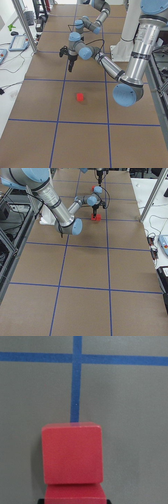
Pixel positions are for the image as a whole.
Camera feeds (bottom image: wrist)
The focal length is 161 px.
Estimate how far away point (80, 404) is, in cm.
18.4
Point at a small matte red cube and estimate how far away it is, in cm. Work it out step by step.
Location: (74, 494)
Endpoints: (46, 493), (104, 493)
Apparent size = 104 - 46 = 58 px
True size ≈ 4.7 cm
Depth = focal length × true size / apparent size = 161 × 4.7 / 58 = 13.0 cm
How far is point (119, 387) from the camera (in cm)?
18.1
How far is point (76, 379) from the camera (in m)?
0.182
